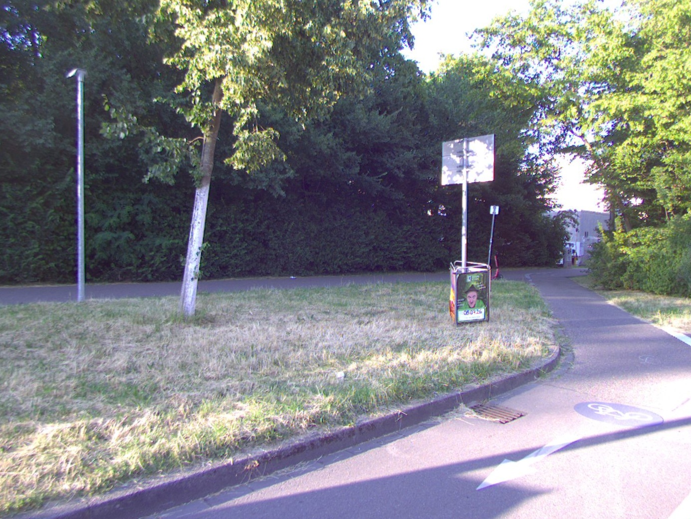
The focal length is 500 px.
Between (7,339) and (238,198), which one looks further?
(238,198)

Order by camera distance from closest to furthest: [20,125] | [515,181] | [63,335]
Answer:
[63,335] < [20,125] < [515,181]

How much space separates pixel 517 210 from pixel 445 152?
22.7 metres

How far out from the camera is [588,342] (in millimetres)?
8004

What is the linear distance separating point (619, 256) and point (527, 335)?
11766 millimetres

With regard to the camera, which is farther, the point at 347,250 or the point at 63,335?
the point at 347,250

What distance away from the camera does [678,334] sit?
888 cm

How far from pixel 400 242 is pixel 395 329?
49.6 ft

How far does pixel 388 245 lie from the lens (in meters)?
22.7

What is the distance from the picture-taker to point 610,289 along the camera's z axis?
17.1 m

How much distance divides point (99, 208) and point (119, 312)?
7273 millimetres

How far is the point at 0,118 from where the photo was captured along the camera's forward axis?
37.1 ft

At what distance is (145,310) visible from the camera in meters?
8.11

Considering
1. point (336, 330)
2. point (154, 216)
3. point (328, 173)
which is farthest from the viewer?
point (328, 173)

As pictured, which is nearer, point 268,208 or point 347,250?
point 268,208

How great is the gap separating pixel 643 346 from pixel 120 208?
1353 centimetres

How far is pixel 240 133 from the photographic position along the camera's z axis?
5.82 m

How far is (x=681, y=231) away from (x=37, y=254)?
61.1 ft

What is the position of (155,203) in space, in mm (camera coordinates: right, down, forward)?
(-5969, -1699, 15304)

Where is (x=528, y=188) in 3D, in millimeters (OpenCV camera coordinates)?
(10473, -3911, 28726)

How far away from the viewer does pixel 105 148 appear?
13519 millimetres

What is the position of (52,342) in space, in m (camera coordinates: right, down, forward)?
(-3.51, 0.96, 5.82)

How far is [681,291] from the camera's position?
1490 centimetres
